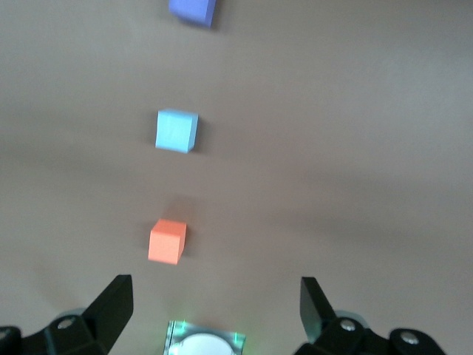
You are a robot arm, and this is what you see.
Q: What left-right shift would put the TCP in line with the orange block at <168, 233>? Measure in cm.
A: 12.7 centimeters to the left
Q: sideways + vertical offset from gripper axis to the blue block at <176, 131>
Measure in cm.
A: 9.5 centimeters to the left and 10.3 centimeters up
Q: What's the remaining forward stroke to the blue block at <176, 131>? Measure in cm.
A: 35.5 centimeters
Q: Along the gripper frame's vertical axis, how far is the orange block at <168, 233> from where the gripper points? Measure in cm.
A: 9.8 centimeters down
